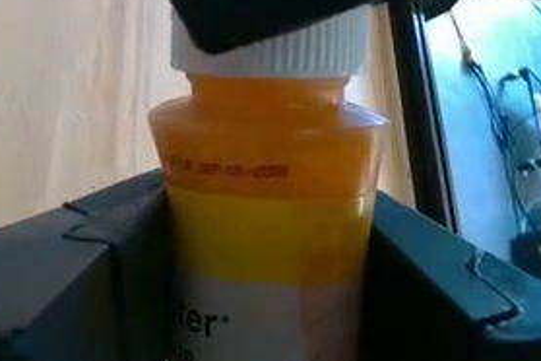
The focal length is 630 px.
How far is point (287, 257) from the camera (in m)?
0.080
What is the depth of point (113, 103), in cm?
27.0
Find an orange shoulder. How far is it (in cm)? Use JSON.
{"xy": [268, 175], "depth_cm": 7.9}
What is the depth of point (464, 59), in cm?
294.9
